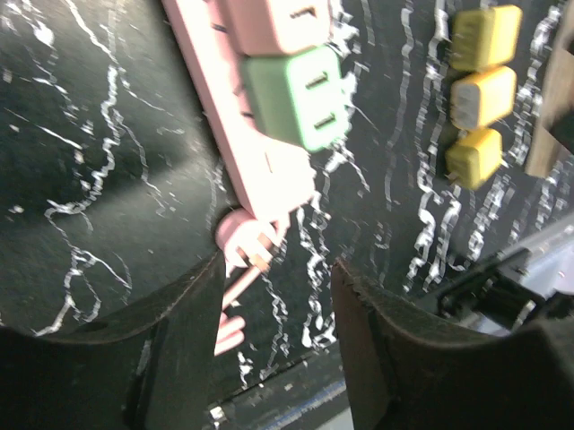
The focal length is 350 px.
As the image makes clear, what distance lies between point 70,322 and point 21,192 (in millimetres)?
83

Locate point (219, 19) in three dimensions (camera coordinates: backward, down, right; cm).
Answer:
(-15.7, -8.9, -2.8)

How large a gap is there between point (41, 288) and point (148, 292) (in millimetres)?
58

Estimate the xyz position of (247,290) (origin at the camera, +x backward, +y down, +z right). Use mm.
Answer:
(-267, 56, -25)

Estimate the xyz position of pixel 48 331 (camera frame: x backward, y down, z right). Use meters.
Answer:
(-0.200, 0.066, -0.134)

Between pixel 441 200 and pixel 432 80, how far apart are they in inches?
4.95

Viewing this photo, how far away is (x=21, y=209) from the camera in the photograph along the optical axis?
0.170 meters

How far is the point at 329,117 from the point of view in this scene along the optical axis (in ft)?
0.504

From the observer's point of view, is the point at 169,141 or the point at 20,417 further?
the point at 169,141

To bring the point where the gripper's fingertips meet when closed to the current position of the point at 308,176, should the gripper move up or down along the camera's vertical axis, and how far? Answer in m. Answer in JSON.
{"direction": "up", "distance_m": 0.044}

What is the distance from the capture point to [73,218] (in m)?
0.184

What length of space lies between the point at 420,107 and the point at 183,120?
197 millimetres

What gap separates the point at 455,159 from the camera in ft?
1.060

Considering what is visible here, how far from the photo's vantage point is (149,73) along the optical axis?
0.579 feet

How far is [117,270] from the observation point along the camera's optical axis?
0.681 feet

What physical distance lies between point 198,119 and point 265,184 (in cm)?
5.2

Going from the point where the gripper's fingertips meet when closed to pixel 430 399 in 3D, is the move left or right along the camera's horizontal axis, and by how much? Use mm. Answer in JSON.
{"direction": "right", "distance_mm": 25}

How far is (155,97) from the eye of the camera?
18.2 cm

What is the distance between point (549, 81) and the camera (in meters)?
0.371

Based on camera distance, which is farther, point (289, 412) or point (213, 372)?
point (289, 412)

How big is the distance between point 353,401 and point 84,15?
18.6 centimetres

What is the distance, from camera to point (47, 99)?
159mm

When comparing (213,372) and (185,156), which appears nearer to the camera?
(185,156)

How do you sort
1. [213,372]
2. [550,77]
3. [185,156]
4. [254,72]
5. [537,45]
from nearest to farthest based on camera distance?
[254,72] → [185,156] → [213,372] → [537,45] → [550,77]

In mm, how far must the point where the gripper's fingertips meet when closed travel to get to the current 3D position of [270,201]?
68

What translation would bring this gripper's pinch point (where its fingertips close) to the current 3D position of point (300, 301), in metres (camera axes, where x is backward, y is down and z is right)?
(-0.154, 0.054, 0.019)

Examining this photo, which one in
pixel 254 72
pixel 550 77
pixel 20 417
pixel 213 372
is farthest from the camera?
pixel 550 77
